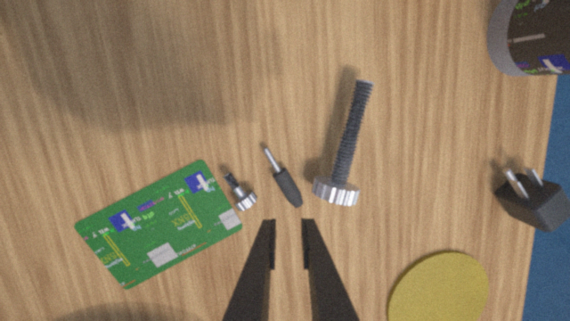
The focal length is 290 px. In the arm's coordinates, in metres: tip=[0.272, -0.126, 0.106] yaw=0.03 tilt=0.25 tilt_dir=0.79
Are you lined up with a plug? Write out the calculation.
Plug: at (284, 181)
Going straight down, the gripper lands at: (266, 173)
Gap right in the image ≈ 0.010 m
Gap up in the image ≈ -0.003 m
Image right, in the arm's axes = (cos(yaw), sin(yaw)) = (cos(0.03), sin(0.03)) = (1.000, 0.030)
Image up, in the arm's axes = (-sin(yaw), cos(yaw)) = (-0.030, 1.000)
Move = gap right × image right + gap up × image up = 0.010 × (1.000, 0.030) + (-0.003) × (-0.030, 1.000) = (0.010, -0.003) m
Target = tip + move = (0.272, -0.126) + (0.010, -0.003) = (0.282, -0.129) m
Length of the move = √(0.010² + (-0.003)²) = 0.010 m
Lined up (within 0.02 m)? 0.010 < 0.02, so yes
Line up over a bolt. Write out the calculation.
Bolt: at (242, 195)
Going straight down, the gripper lands at: (266, 173)
Gap right in the image ≈ -0.016 m
Gap up in the image ≈ -0.011 m
Image right, in the arm's axes = (cos(yaw), sin(yaw)) = (cos(0.03), sin(0.03)) = (1.000, 0.030)
Image up, in the arm's axes = (-sin(yaw), cos(yaw)) = (-0.030, 1.000)
Move = gap right × image right + gap up × image up = -0.016 × (1.000, 0.030) + (-0.011) × (-0.030, 1.000) = (-0.016, -0.011) m
Target = tip + move = (0.272, -0.126) + (-0.016, -0.011) = (0.256, -0.137) m
Length of the move = √((-0.016)² + (-0.011)²) = 0.019 m
Already lined up (within 0.02 m)? 0.019 < 0.02, so yes
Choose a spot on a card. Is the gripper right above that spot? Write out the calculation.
Card: at (160, 225)
Going straight down, the gripper lands at: (266, 173)
Gap right in the image ≈ -0.067 m
Gap up in the image ≈ -0.029 m
Image right, in the arm's axes = (cos(yaw), sin(yaw)) = (cos(0.03), sin(0.03)) = (1.000, 0.030)
Image up, in the arm's axes = (-sin(yaw), cos(yaw)) = (-0.030, 1.000)
Move = gap right × image right + gap up × image up = -0.067 × (1.000, 0.030) + (-0.029) × (-0.030, 1.000) = (-0.066, -0.031) m
Target = tip + move = (0.272, -0.126) + (-0.066, -0.031) = (0.206, -0.157) m
Length of the move = √((-0.066)² + (-0.031)²) = 0.073 m
Lined up (within 0.02 m)? 0.073 ≥ 0.02, so no
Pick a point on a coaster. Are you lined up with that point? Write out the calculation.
Coaster: at (439, 289)
Going straight down, the gripper lands at: (266, 173)
Gap right in the image ≈ 0.133 m
Gap up in the image ≈ -0.104 m
Image right, in the arm's axes = (cos(yaw), sin(yaw)) = (cos(0.03), sin(0.03)) = (1.000, 0.030)
Image up, in the arm's axes = (-sin(yaw), cos(yaw)) = (-0.030, 1.000)
Move = gap right × image right + gap up × image up = 0.133 × (1.000, 0.030) + (-0.104) × (-0.030, 1.000) = (0.136, -0.100) m
Target = tip + move = (0.272, -0.126) + (0.136, -0.100) = (0.408, -0.226) m
Length of the move = √(0.136² + (-0.100)²) = 0.169 m
Lined up (within 0.02 m)? 0.169 ≥ 0.02, so no
